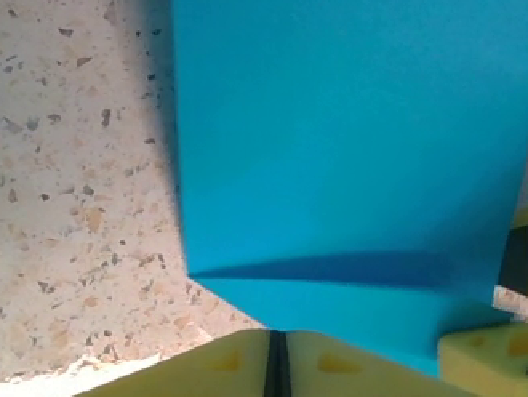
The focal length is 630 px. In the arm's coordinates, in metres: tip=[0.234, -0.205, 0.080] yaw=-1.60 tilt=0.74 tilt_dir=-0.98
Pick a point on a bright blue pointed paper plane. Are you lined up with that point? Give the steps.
Bright blue pointed paper plane: at (368, 4)
Where the gripper would land, going straight down: (104, 255)
Gap right in the picture: about 0.044 m
Gap up in the picture: about 0.059 m
Picture right, in the arm's axes = (cos(yaw), sin(yaw)) = (cos(-1.60), sin(-1.60)) = (-0.029, -1.000)
Picture up, in the arm's axes = (-sin(yaw), cos(yaw)) = (1.000, -0.029)
Move = gap right * picture right + gap up * picture up = 0.044 * (-0.029, -1.000) + 0.059 * (1.000, -0.029) = (0.058, -0.046) m
New position = tip + move = (0.234, -0.205) + (0.058, -0.046) = (0.292, -0.251) m
Length of the move = sqrt(0.058^2 + (-0.046)^2) = 0.074 m
Lined up (within 0.02 m)? 0.074 >= 0.02, so no
